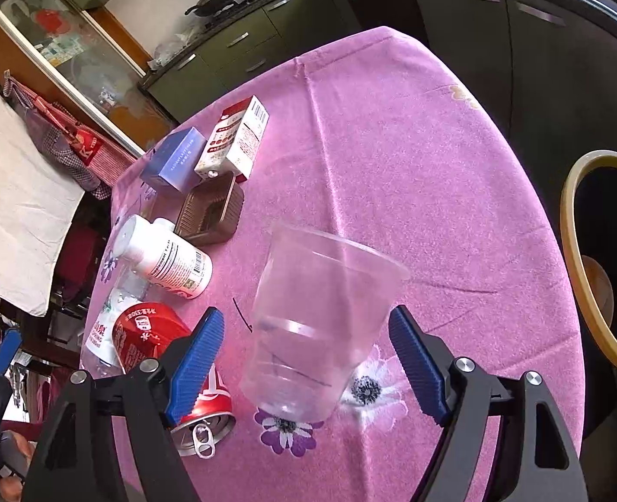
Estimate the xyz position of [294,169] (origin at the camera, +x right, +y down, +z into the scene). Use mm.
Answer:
(-13, -76, 241)

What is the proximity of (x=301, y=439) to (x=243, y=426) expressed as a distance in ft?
0.147

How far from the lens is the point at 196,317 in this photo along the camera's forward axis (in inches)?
8.50

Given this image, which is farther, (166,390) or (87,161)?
(87,161)

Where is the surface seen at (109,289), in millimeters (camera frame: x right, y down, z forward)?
(-306, 62, 325)

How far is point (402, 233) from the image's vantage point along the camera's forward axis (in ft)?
0.551

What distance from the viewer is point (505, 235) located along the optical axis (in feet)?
0.440

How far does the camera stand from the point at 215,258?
0.775ft

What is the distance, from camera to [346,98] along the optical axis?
260 mm

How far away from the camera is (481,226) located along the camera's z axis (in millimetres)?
144

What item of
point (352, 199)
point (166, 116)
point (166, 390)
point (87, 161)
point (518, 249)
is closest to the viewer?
point (166, 390)

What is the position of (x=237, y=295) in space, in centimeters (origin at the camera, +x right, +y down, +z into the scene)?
(-5.7, 3.6, 20.6)

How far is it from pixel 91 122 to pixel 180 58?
27.77 inches

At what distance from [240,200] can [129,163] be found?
1.226 metres

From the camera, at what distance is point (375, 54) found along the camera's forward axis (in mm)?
269

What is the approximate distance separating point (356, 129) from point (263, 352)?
0.681 feet

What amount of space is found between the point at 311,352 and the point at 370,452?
3.00 inches

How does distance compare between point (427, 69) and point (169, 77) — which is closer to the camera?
point (427, 69)

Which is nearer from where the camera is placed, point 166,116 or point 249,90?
point 249,90

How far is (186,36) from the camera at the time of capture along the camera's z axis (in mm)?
1260

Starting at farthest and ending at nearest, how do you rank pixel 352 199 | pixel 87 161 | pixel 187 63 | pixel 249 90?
pixel 187 63
pixel 87 161
pixel 249 90
pixel 352 199

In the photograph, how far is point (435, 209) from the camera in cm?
16.4

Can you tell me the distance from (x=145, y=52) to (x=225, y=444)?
237.9 cm
